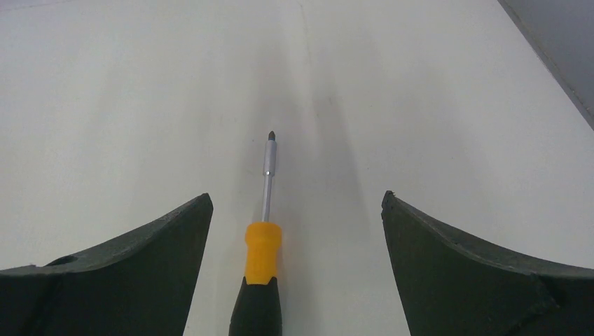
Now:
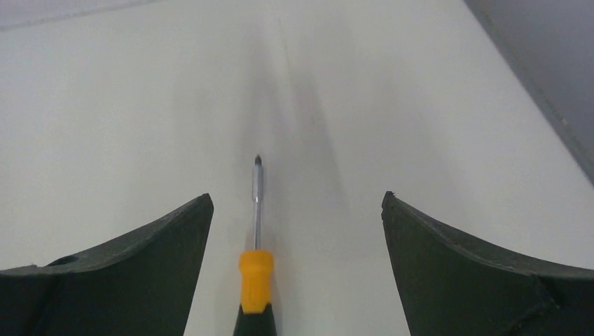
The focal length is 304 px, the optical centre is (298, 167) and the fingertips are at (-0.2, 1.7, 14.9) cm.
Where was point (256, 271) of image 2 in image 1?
[262, 243]
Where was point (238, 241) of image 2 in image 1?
[246, 213]
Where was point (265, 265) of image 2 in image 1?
[272, 238]
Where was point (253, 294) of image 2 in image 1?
[258, 265]
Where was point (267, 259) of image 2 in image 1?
[275, 232]
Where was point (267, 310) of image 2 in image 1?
[272, 282]
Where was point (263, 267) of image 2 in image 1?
[271, 240]
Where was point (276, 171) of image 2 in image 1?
[290, 158]
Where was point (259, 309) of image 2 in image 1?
[264, 280]
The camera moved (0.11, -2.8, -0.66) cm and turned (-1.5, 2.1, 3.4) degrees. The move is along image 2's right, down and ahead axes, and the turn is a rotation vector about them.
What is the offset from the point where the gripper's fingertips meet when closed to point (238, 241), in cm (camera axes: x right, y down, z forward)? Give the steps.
Same point in image 1: (246, 213)
Lens distortion: small
With the camera's turn undone = (246, 213) rotated by (1.5, -2.1, -3.4) degrees = (237, 209)
Parallax in y = 209 − 241 = -32 px
Pixels from centre = 209 − 167 = 42 px
Depth = (focal length × move down − pixels from centre × move ahead) ÷ parallax = (304 × (-2.8) − 42 × (-0.66)) ÷ (-32) = (-851.2 − (-27.72)) ÷ (-32) = -823.48 ÷ (-32) = 25.7 cm
Right of the camera = (x − centre x) × depth ÷ focal length = (238 − 298) × 25.7 ÷ 304 = -5.1 cm
Down from the camera = (y − centre y) × depth ÷ focal length = (241 − 167) × 25.7 ÷ 304 = 6.3 cm
Offset = (right, down, depth) − fingertips = (-5.1, 6.3, 25.7) − (-0.2, 1.7, 14.9) = (-4.9, 4.6, 10.8) cm
Would closing now pinch that exact spot? no
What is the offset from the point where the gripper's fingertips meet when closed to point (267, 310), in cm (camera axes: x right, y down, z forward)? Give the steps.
Same point in image 1: (272, 282)
Lens distortion: small
With the camera's turn undone = (272, 282) rotated by (1.5, -2.1, -3.4) degrees = (268, 275)
Parallax in y = 275 − 310 = -35 px
Pixels from centre = 275 − 167 = 108 px
Depth = (focal length × move down − pixels from centre × move ahead) ÷ parallax = (304 × (-2.8) − 108 × (-0.66)) ÷ (-35) = (-851.2 − (-71.28)) ÷ (-35) = -779.92 ÷ (-35) = 22.3 cm
Right of the camera = (x − centre x) × depth ÷ focal length = (267 − 298) × 22.3 ÷ 304 = -2.3 cm
Down from the camera = (y − centre y) × depth ÷ focal length = (310 − 167) × 22.3 ÷ 304 = 10.5 cm
Offset = (right, down, depth) − fingertips = (-2.3, 10.5, 22.3) − (-0.2, 1.7, 14.9) = (-2.1, 8.8, 7.4) cm
Would closing now pinch that exact spot? no
